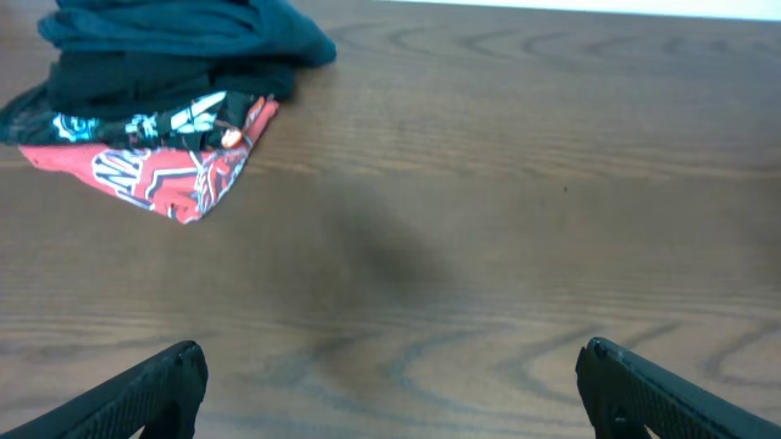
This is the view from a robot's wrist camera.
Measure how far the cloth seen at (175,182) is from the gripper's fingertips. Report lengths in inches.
15.2 inches
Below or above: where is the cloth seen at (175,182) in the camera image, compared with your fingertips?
above
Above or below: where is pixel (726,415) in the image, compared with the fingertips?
below
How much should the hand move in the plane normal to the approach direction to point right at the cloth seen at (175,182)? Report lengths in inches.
8.8 inches to the left, 2.7 inches down
